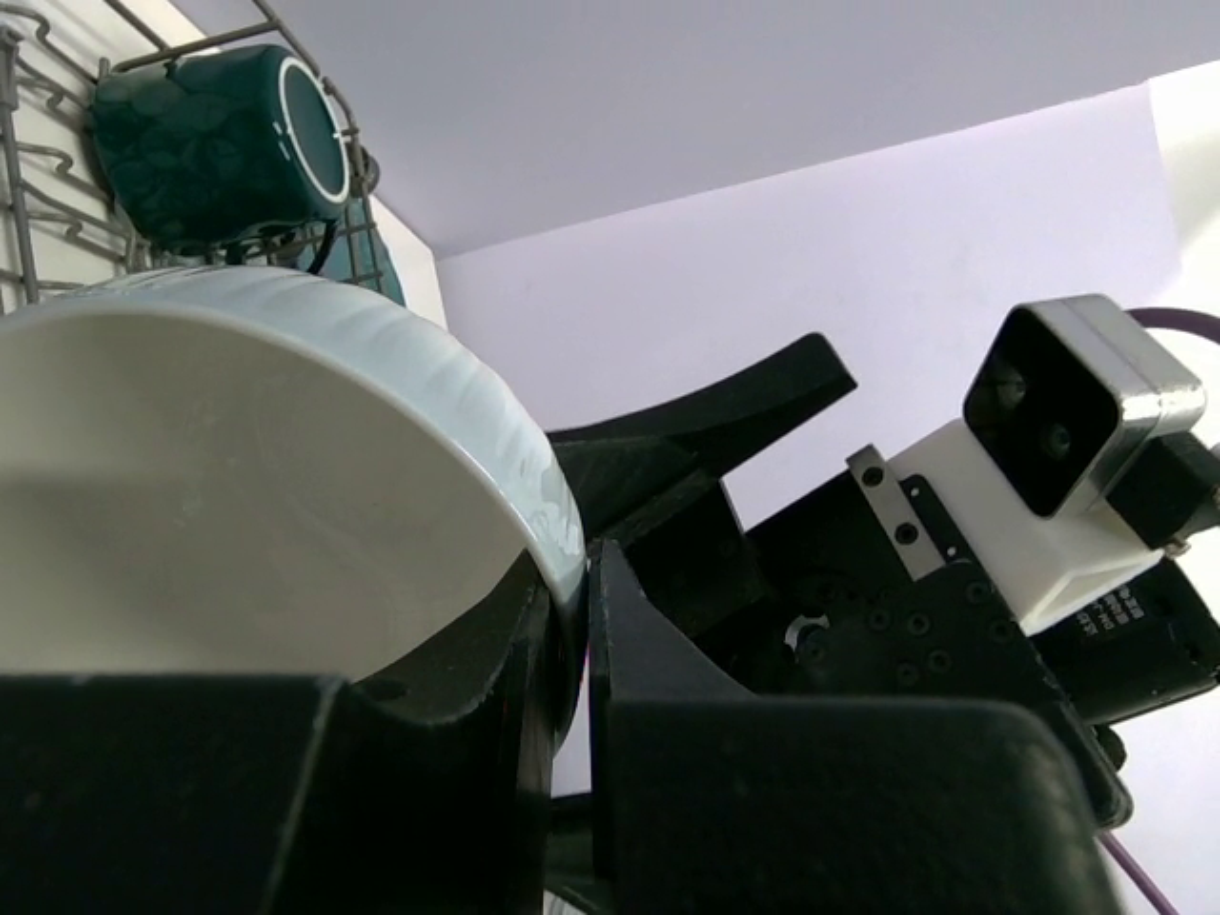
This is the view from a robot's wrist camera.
Measured across, the dark mug near [222, 153] comes to 0.110 m.
The scene depth at the white bowl near [264, 471] is 0.148 m.
The distance from the camera to the dark mug near [222, 153] is 0.339 m.
